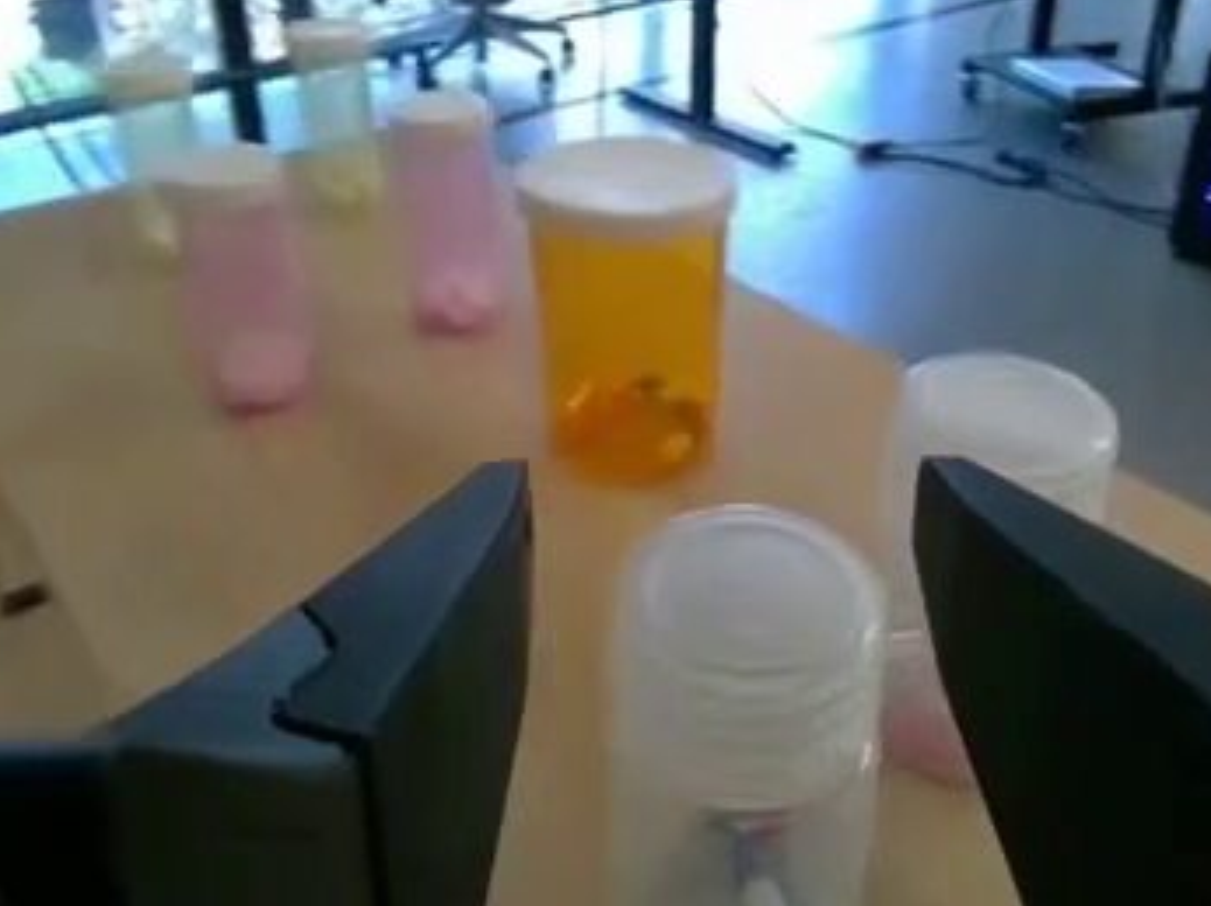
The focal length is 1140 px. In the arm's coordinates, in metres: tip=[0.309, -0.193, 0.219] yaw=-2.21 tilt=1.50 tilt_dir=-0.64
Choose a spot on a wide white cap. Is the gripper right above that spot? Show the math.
Wide white cap: at (229, 173)
Going straight down, the gripper lands at: (735, 702)
Error right in the picture: about -0.100 m
Error up in the picture: about 0.148 m
Picture right, in the arm's axes = (cos(yaw), sin(yaw)) = (cos(-2.21), sin(-2.21)) = (-0.597, -0.803)
Picture up, in the arm's axes = (-sin(yaw), cos(yaw)) = (0.803, -0.597)
Move = error right * picture right + error up * picture up = -0.100 * (-0.597, -0.803) + 0.148 * (0.803, -0.597) = (0.179, -0.008) m
Goal = tip + move = (0.309, -0.193) + (0.179, -0.008) = (0.488, -0.201) m
Length of the move = sqrt(0.179^2 + (-0.008)^2) = 0.179 m
Lined up (within 0.02 m)? 0.179 >= 0.02, so no
